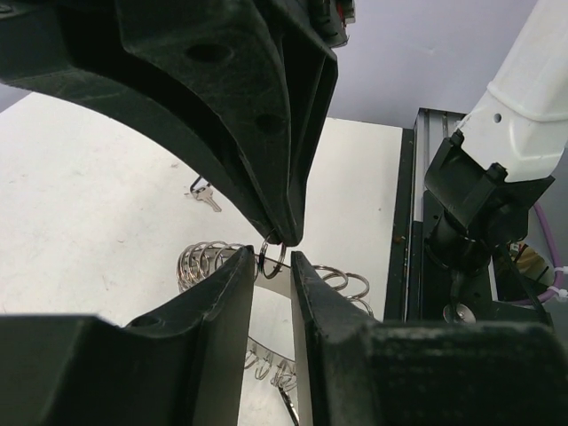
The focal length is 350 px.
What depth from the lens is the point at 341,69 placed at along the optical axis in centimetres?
58.2

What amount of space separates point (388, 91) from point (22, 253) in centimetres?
57.9

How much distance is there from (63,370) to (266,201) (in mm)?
100

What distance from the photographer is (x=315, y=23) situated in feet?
0.331

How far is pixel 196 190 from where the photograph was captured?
472mm

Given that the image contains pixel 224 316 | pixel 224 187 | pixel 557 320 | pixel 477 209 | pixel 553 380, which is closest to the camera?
pixel 553 380

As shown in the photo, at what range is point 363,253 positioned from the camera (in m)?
0.401

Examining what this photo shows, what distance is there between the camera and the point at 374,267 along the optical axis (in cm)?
38.8

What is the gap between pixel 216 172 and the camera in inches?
4.59

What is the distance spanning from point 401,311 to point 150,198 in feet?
1.122

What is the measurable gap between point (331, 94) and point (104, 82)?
90 mm

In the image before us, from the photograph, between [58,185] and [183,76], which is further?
[58,185]

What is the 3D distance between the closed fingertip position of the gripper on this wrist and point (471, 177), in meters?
0.218

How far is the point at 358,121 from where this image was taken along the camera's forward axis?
58.3 centimetres

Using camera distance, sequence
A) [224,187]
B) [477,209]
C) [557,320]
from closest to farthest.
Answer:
1. [224,187]
2. [477,209]
3. [557,320]

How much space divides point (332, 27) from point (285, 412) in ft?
0.952

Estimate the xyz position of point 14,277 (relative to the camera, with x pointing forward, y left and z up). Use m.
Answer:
(0.388, 0.301, -0.068)

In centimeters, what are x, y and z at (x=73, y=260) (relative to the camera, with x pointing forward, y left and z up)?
(40.2, 24.3, -5.1)

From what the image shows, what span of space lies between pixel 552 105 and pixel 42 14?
28.0 cm

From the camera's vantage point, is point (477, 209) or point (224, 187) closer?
point (224, 187)

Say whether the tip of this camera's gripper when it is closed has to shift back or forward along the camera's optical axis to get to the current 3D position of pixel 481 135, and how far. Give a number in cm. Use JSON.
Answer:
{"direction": "forward", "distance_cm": 12.2}

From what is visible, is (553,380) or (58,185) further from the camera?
(58,185)

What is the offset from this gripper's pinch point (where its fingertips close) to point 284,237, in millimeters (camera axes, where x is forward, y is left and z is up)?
(0, -6, 8)

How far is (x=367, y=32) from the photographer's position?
1.735 feet

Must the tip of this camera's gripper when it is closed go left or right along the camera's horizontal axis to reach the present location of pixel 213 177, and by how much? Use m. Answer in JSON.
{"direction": "left", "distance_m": 0.019}

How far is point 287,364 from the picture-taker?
320mm

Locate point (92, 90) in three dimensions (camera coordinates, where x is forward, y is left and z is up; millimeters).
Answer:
(75, 41, 27)
